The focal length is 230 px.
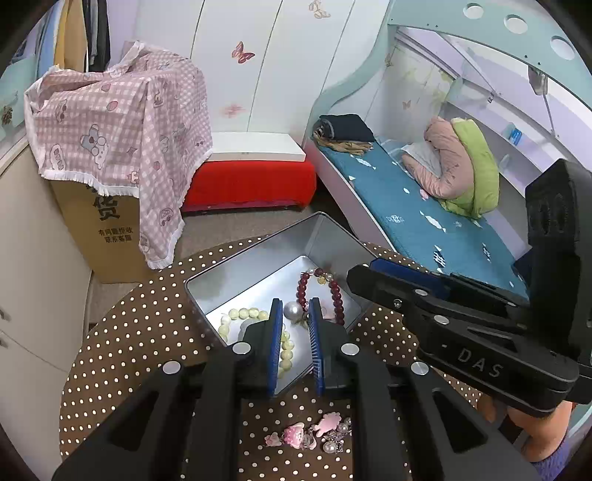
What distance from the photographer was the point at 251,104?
3.734 feet

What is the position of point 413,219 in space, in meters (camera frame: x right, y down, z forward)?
(0.534, -0.134, 0.958)

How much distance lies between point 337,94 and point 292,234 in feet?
4.608

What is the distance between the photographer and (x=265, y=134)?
1.280m

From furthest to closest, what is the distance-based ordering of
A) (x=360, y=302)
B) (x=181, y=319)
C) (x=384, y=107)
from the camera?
(x=384, y=107)
(x=360, y=302)
(x=181, y=319)

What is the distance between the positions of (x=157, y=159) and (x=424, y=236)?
40.17 inches

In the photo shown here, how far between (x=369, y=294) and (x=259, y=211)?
4.259 feet

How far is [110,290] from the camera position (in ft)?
2.611

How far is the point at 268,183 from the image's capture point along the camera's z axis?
3.923ft

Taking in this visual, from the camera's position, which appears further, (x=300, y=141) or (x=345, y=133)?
(x=300, y=141)

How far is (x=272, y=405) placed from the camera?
15.2 cm

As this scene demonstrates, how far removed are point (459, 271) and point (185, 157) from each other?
4.093ft

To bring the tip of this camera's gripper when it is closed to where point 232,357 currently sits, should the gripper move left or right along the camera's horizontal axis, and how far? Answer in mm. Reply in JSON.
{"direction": "left", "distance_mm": 23}

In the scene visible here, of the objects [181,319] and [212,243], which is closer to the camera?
[181,319]

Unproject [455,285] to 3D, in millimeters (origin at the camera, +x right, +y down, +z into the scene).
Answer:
(109, 26, 129)

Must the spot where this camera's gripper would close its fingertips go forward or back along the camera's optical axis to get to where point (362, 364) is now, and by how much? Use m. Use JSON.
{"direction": "back", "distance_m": 0.061}

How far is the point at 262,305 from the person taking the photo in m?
0.212

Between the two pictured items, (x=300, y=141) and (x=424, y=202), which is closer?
(x=424, y=202)

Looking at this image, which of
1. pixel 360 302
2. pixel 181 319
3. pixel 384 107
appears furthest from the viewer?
pixel 384 107

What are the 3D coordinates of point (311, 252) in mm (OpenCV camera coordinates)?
(16, 5, 255)

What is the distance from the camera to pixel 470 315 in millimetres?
78

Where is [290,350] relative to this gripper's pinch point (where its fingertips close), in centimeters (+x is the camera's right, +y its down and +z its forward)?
(-0.6, 5.3, 5.3)

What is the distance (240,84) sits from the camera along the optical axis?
3.315 feet

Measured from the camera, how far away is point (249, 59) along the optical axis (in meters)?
0.906

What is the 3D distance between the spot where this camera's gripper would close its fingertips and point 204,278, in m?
0.067

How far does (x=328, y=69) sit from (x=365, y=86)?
0.291 metres

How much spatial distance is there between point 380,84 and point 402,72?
220 mm
